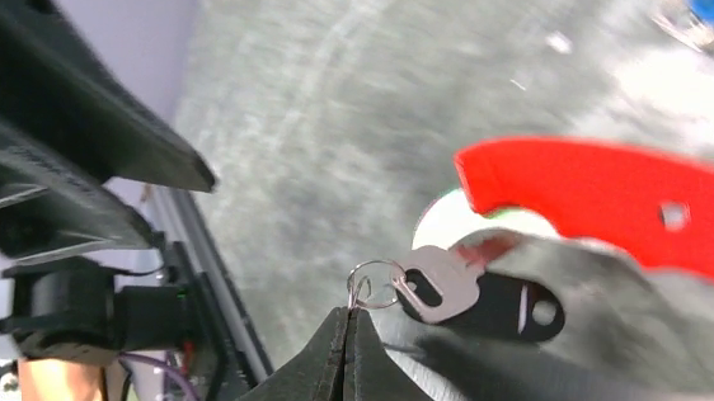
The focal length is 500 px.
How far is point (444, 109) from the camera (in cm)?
23.7
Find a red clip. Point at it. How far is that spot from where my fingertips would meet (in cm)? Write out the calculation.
Where the fingertips would meet: pixel (348, 319), depth: about 14.9 cm
Red clip: pixel (682, 215), depth: about 12.8 cm
Forward = object depth - fingertip depth = 12.8 - 14.9 = -2.1 cm
Right of the fingertips: about 8.7 cm
Down from the fingertips: about -2.9 cm
Distance = sqrt(forward^2 + right^2 + down^2) = sqrt((-2.1)^2 + 8.7^2 + (-2.9)^2) = 9.4 cm
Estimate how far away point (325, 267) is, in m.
0.310
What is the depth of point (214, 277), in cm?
47.2
